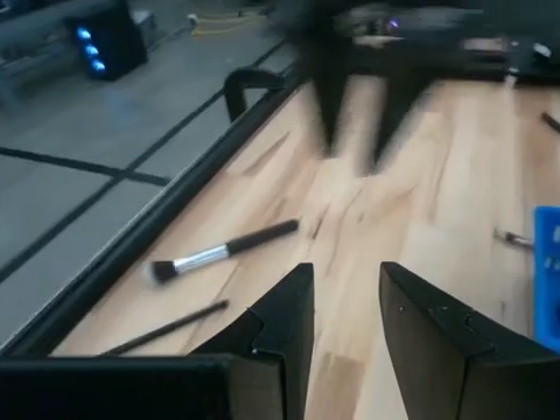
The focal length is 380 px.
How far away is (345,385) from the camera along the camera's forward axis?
0.782 feet

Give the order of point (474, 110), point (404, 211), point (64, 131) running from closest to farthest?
point (404, 211) < point (474, 110) < point (64, 131)

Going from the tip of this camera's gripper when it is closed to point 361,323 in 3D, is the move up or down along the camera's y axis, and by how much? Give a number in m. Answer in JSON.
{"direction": "down", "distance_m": 0.063}

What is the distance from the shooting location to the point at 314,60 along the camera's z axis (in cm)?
19.6

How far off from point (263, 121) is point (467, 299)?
1.175ft

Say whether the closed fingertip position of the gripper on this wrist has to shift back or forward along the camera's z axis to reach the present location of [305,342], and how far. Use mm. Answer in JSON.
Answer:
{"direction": "back", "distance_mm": 29}

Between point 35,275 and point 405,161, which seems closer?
point 405,161

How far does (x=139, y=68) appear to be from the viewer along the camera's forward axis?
3455 millimetres

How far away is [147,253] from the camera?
1.200 ft

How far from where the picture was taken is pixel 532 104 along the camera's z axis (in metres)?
0.460

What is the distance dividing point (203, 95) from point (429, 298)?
9.475 feet

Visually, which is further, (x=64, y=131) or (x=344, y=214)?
(x=64, y=131)

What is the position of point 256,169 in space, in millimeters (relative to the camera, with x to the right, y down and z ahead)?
(-26, -46, 444)

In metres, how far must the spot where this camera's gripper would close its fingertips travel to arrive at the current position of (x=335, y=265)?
0.211

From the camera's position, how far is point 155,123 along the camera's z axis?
2564 millimetres

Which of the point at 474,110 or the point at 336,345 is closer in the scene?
the point at 336,345

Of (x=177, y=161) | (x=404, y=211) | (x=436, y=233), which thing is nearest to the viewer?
(x=436, y=233)

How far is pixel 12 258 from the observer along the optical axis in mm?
1737

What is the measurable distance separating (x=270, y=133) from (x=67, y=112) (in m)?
2.928

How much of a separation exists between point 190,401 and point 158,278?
308 millimetres

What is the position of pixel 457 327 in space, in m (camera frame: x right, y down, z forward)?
(0.032, 0.021, 0.064)

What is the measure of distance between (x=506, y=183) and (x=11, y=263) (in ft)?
6.386

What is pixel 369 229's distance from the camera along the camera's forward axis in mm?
341

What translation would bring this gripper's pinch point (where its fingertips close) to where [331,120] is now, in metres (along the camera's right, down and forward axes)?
(0.009, -0.071, 0.105)

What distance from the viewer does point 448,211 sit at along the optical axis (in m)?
0.341

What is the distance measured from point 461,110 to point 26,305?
1.654 meters

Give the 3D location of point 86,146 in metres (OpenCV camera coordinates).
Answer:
(-1.187, -0.393, 2.461)
